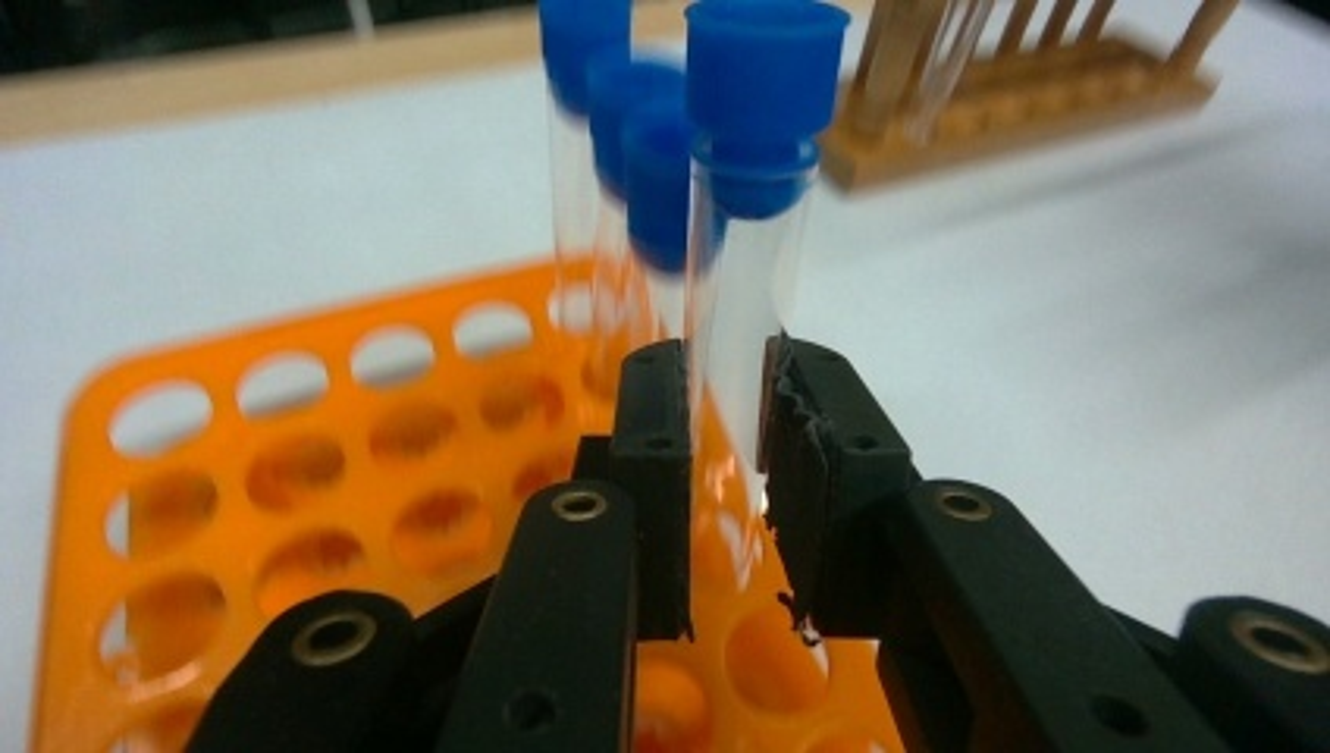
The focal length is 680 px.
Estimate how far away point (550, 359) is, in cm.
15.3
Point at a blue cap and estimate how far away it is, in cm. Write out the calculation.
Position in the image: (657, 130)
Edge pixels: (657, 101), (657, 268)
Size in the image = 268 - 101 = 167 px
True size: about 1.9 cm
Depth = focal length * true size / size in the image = 680 * 1.9 / 167 = 7.7 cm
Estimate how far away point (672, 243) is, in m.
0.081
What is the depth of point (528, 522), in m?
0.069
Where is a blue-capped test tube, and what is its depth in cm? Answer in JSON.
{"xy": [763, 45], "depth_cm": 6.0}
